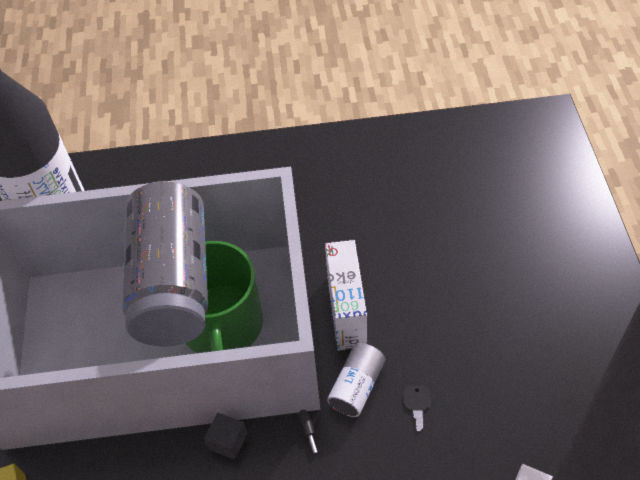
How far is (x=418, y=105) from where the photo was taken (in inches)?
88.03

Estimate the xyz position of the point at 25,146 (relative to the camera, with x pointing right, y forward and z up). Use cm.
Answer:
(-26.4, 73.8, 8.4)

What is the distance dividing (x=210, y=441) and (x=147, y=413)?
6.2 centimetres

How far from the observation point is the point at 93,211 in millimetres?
798

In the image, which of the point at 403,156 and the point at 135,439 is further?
the point at 403,156

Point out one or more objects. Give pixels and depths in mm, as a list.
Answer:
- key (417, 402): 773 mm
- battery (356, 379): 757 mm

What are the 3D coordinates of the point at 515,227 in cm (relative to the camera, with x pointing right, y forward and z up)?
(21.1, 88.7, 1.3)

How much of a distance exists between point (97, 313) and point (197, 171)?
208mm

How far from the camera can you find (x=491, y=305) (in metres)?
0.833

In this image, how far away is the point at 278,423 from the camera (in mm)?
771

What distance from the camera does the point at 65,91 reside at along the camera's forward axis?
2330mm

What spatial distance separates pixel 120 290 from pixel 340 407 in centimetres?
26.8

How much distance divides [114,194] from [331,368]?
26.7cm

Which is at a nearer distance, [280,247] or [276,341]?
[276,341]

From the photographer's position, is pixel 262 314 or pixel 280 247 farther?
pixel 280 247

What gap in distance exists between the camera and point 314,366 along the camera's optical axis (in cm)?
70.2

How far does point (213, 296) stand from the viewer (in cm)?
84.6

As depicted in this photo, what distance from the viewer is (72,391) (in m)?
0.688
